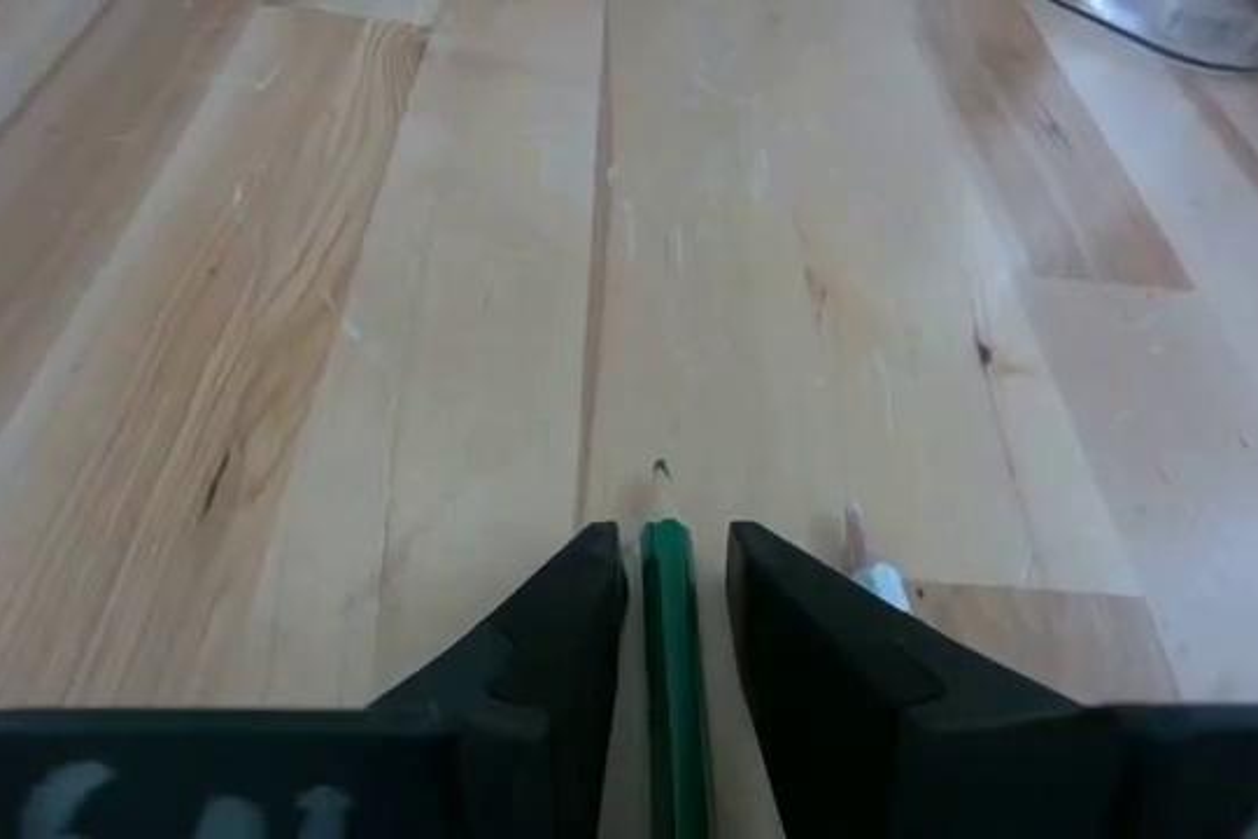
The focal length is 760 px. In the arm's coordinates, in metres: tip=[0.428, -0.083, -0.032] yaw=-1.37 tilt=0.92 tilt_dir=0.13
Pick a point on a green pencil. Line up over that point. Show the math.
Green pencil: pixel (662, 630)
Going straight down, the gripper lands at: (664, 557)
Error right in the image ≈ -0.007 m
Error up in the image ≈ -0.021 m
Image right, in the arm's axes = (cos(yaw), sin(yaw)) = (cos(-1.37), sin(-1.37)) = (0.199, -0.980)
Image up, in the arm's axes = (-sin(yaw), cos(yaw)) = (0.980, 0.199)
Move = error right × image right + error up × image up = -0.007 × (0.199, -0.980) + (-0.021) × (0.980, 0.199) = (-0.022, 0.003) m
Goal = tip + move = (0.428, -0.083) + (-0.022, 0.003) = (0.406, -0.080) m
Length of the move = √((-0.022)² + 0.003²) = 0.022 m
Lined up before the move (within 0.02 m)? 0.022 ≥ 0.02, so no
